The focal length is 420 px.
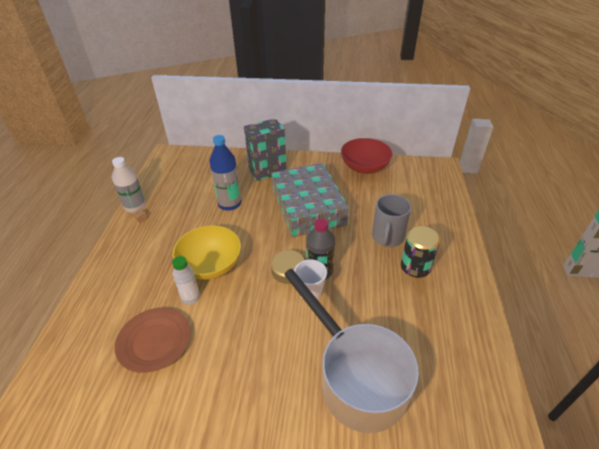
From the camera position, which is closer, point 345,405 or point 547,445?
point 345,405

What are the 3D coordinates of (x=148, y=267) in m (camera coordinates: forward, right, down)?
(1.056, -0.375, 0.107)

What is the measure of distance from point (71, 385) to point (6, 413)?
0.376ft

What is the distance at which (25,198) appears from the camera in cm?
239.5

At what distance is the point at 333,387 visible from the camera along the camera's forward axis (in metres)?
0.824

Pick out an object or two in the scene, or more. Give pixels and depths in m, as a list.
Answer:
- bowl [209,250]: 1.087 m
- bottle [225,175]: 1.121 m
- pot [363,370]: 0.848 m

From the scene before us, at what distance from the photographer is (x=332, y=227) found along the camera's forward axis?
1144 millimetres

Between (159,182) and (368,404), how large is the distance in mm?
890

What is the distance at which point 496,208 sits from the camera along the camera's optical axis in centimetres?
227.5

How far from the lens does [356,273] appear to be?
1.034m

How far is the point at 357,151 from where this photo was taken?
1378 mm

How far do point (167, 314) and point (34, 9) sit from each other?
2.265 metres

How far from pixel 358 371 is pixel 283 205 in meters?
0.478

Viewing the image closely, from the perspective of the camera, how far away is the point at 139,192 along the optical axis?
46.66 inches

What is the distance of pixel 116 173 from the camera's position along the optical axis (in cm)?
112.7

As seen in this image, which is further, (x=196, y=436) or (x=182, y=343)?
(x=182, y=343)

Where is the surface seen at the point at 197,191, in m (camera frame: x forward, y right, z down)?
(1.268, -0.304, -0.097)

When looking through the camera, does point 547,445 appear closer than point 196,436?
No
